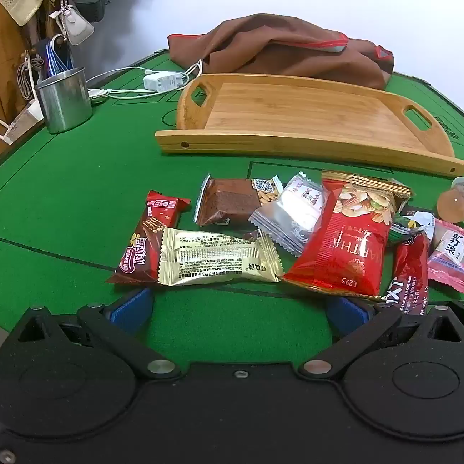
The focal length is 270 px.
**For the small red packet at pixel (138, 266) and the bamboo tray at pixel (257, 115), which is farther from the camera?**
The bamboo tray.

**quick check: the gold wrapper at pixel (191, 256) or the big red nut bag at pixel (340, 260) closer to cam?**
The big red nut bag.

